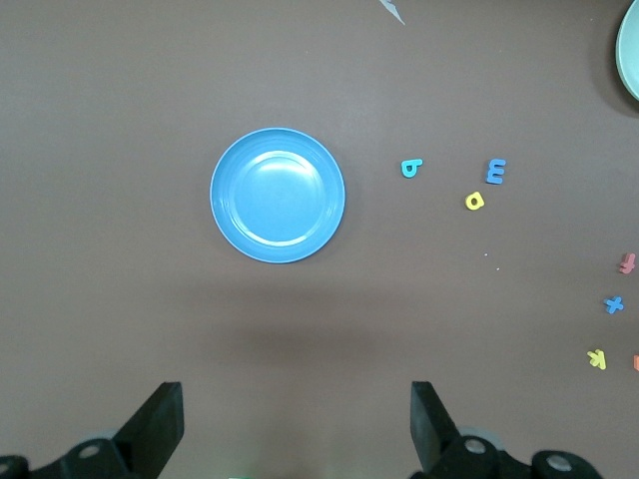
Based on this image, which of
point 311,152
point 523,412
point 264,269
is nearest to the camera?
point 311,152

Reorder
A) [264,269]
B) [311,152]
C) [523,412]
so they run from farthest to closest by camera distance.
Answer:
[523,412] > [264,269] > [311,152]

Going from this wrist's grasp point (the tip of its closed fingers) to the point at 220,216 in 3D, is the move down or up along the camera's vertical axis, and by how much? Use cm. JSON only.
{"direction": "up", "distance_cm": 10.3}

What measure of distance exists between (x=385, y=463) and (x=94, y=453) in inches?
26.19

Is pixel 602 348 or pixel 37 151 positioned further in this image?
pixel 602 348

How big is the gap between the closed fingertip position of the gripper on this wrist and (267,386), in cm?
50.9

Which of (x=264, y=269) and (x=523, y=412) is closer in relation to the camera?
(x=264, y=269)

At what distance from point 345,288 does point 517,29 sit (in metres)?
0.462

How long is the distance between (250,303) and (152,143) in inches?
11.28

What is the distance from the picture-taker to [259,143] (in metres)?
0.569

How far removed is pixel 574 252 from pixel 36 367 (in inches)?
35.00

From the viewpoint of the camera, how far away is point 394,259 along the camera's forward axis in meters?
0.609

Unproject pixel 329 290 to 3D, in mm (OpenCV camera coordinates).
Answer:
(12, 75, 615)

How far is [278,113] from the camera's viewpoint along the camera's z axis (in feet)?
1.887

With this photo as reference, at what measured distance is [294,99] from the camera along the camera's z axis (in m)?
0.572

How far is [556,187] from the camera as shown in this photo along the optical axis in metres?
0.597

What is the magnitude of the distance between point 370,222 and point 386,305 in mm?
137

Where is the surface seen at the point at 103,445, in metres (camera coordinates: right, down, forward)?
(-0.060, 0.056, 0.106)

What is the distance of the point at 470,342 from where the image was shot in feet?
2.068

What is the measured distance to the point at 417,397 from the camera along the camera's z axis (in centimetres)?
13.9

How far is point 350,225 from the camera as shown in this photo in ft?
1.970

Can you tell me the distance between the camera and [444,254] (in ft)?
1.999

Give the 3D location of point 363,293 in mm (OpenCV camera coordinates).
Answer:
(66, 80, 616)

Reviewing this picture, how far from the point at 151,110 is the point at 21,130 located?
0.648 ft

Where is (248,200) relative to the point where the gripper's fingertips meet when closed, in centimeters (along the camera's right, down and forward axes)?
(-10.2, -12.8, 41.9)

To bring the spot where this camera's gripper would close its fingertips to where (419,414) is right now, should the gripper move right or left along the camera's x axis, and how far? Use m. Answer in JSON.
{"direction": "right", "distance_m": 0.045}
